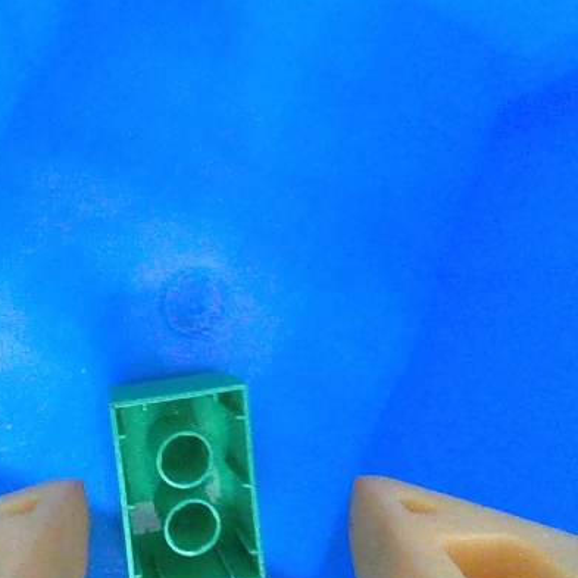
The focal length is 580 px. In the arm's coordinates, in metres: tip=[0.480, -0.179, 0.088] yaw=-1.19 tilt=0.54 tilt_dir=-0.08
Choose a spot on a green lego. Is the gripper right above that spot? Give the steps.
Green lego: pixel (180, 428)
Where the gripper would land: (171, 452)
Offset right in the picture: about 0.001 m
Offset up in the picture: about 0.006 m
Picture right, in the arm's axes = (cos(yaw), sin(yaw)) = (cos(-1.19), sin(-1.19)) = (0.372, -0.928)
Picture up, in the arm's axes = (-sin(yaw), cos(yaw)) = (0.928, 0.372)
Move = offset right * picture right + offset up * picture up = 0.001 * (0.372, -0.928) + 0.006 * (0.928, 0.372) = (0.006, 0.001) m
Goal = tip + move = (0.480, -0.179) + (0.006, 0.001) = (0.486, -0.178) m
Length of the move = sqrt(0.006^2 + 0.001^2) = 0.006 m
Lined up (within 0.02 m)? 0.006 < 0.02, so yes
